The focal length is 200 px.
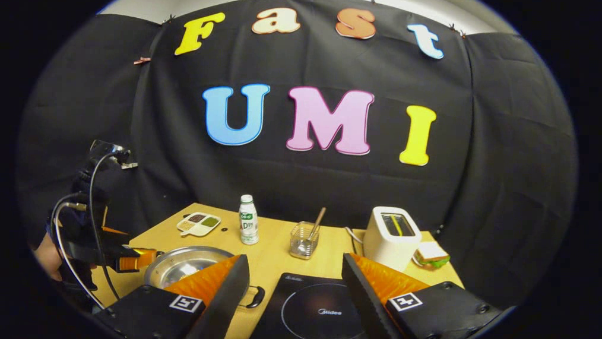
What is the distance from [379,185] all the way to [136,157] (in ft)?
4.239

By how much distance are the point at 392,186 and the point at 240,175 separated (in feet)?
2.444

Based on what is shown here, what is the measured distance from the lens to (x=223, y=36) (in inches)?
27.34

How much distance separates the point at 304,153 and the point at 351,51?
608 millimetres

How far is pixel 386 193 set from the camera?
0.849m

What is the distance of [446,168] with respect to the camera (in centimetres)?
77.8

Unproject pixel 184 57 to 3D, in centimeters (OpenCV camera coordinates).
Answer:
(-61.1, -68.3, 71.2)

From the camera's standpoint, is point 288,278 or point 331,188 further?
point 331,188

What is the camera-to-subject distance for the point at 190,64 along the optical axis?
2.395 ft

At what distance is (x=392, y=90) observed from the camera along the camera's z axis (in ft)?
2.416

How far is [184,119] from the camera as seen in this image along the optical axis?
0.810 m

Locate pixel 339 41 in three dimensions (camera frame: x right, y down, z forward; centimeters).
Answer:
(19.2, -69.8, 70.9)

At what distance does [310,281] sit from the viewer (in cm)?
40.1

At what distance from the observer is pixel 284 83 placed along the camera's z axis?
0.782 m

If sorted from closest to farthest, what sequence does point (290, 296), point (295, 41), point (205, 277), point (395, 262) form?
point (205, 277) < point (290, 296) < point (395, 262) < point (295, 41)

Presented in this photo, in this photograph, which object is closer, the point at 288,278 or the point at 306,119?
the point at 288,278

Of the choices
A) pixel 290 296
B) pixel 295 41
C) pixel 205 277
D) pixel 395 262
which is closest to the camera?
pixel 205 277

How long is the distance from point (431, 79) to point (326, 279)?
104.9 cm

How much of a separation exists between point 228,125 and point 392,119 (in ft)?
2.476

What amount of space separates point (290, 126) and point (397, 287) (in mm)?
813

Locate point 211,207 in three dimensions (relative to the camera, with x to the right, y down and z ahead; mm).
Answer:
(-451, 218, 876)

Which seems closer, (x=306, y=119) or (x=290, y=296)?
(x=290, y=296)

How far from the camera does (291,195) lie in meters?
0.910
